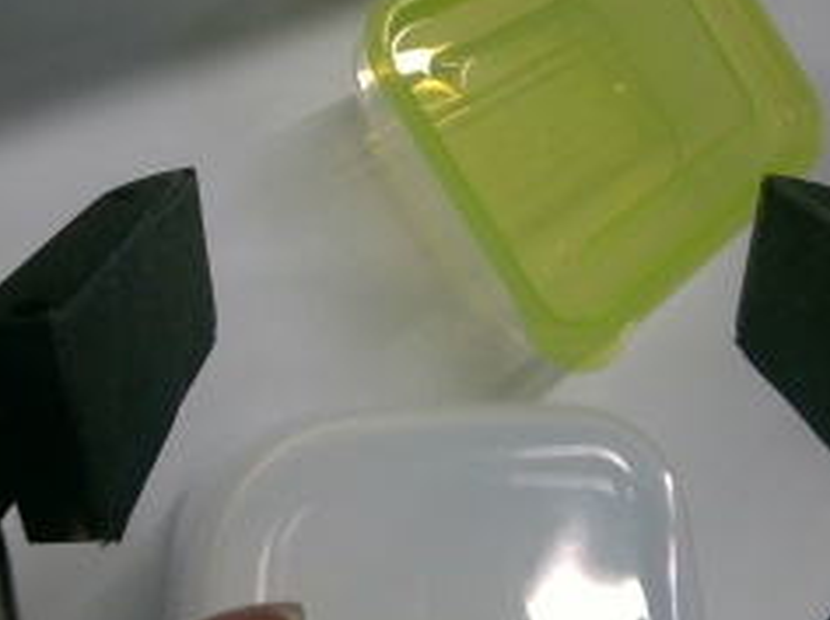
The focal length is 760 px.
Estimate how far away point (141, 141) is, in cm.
20.9
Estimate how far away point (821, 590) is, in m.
0.274
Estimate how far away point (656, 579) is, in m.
0.168
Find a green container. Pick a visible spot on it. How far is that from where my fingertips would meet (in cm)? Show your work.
Where the fingertips would meet: pixel (461, 205), depth: about 10.8 cm
Green container: pixel (597, 117), depth: about 28.5 cm
Ahead = object depth - fingertip depth = 28.5 - 10.8 = 17.7 cm
Right of the fingertips: about 5.9 cm
Down from the fingertips: about -4.1 cm
Total distance = sqrt(ahead^2 + right^2 + down^2) = sqrt(17.7^2 + 5.9^2 + (-4.1)^2) = 19.1 cm
